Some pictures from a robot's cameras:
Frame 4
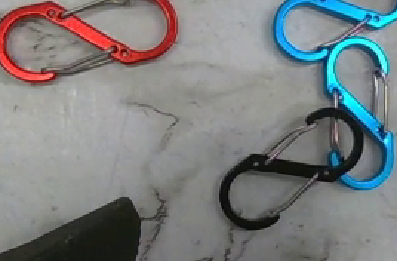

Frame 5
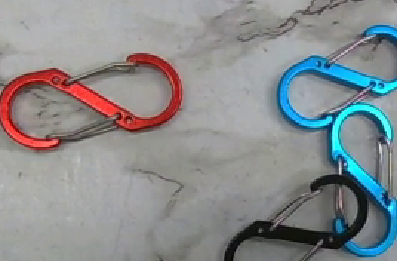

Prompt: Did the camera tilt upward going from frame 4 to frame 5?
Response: yes

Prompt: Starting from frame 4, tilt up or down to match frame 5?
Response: up

